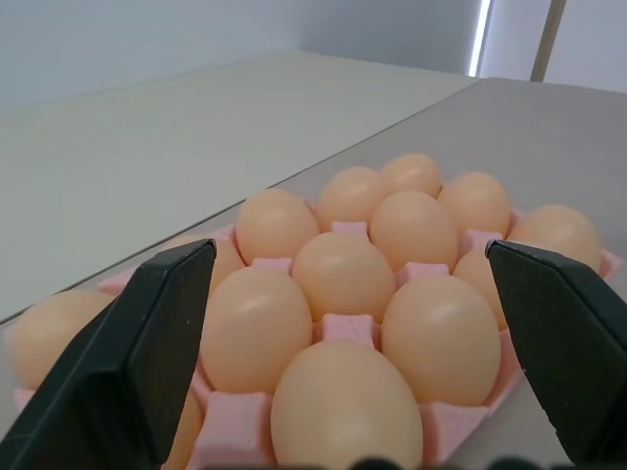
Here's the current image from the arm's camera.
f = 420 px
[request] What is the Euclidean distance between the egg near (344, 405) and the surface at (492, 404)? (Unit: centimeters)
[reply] 5.5 cm
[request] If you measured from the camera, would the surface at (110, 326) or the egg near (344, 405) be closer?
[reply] the surface at (110, 326)
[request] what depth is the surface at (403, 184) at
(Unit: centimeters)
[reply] 23.4 cm
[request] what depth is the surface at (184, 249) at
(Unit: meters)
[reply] 0.092 m
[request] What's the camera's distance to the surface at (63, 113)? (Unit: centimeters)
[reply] 47.9 cm
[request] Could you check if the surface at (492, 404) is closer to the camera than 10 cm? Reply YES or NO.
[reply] NO
